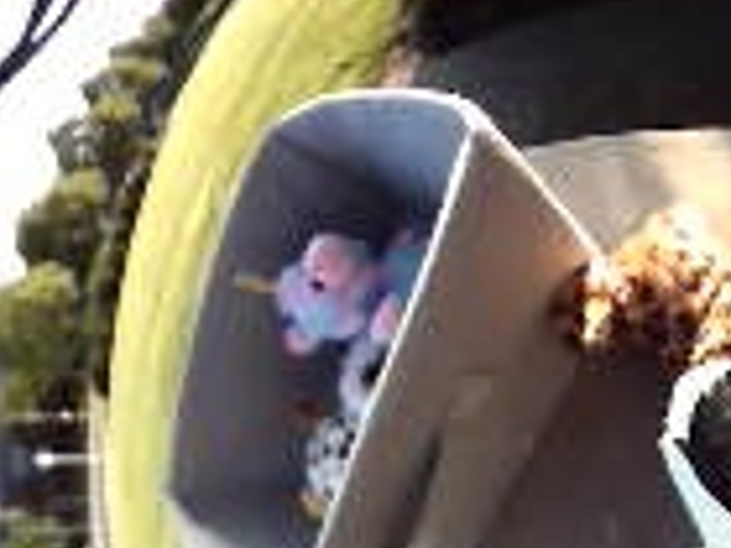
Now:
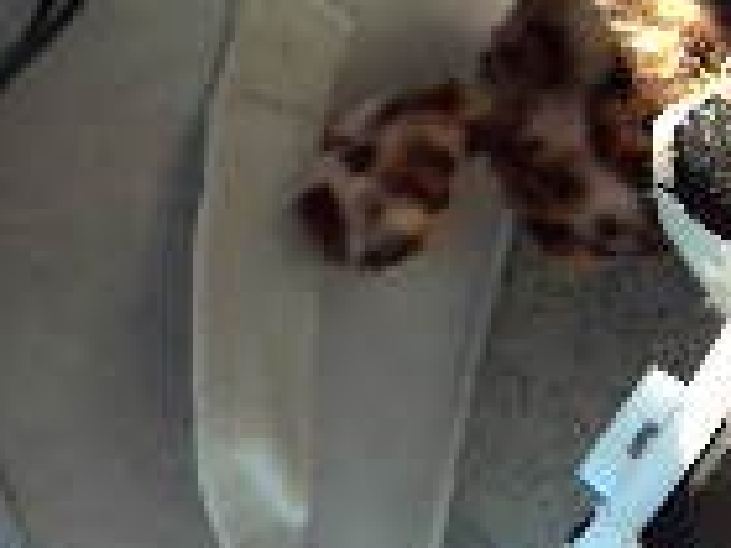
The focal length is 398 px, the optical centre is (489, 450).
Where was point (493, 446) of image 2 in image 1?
[496, 547]
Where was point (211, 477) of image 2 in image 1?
out of view
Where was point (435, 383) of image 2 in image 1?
[478, 513]
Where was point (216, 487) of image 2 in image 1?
out of view
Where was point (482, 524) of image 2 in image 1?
out of view
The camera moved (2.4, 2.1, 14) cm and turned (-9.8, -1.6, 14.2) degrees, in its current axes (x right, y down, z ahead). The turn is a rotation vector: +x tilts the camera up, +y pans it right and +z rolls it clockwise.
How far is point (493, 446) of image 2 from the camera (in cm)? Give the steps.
Same point in image 1: (496, 547)
Lens distortion: small
Without the rotation = (496, 547) rotated by (9.8, 1.6, -14.2) degrees = (521, 472)
Parallax in x = 521 - 493 = 28 px
Pixels from centre = 521 - 489 = 32 px
Depth = (focal length * move right - pixels from centre * move ahead) / parallax = (398 * 2.4 - 32 * 14) / 28 = (955.2 - 448) / 28 = 507.2 / 28 = 18.1 cm
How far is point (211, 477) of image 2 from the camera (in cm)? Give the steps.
Same point in image 1: out of view, so can't triangulate
Depth ~ 6.1 cm
